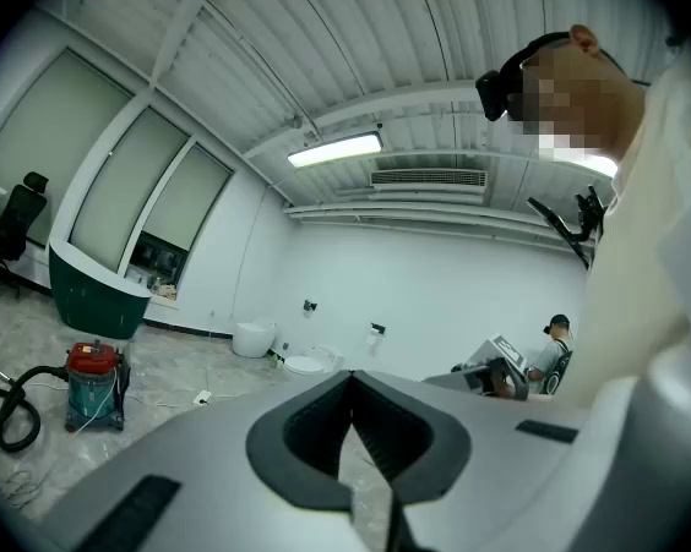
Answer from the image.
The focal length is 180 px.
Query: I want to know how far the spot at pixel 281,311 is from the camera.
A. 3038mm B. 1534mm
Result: A
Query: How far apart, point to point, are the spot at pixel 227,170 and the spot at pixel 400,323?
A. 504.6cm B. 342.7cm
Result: B
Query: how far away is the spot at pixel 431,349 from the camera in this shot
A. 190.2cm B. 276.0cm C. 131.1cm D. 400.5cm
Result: A
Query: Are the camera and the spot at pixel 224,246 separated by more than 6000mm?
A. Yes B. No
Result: B
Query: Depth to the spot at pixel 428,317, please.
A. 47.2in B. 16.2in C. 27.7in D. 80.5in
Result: D
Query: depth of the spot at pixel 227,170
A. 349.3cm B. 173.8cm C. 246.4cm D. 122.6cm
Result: C
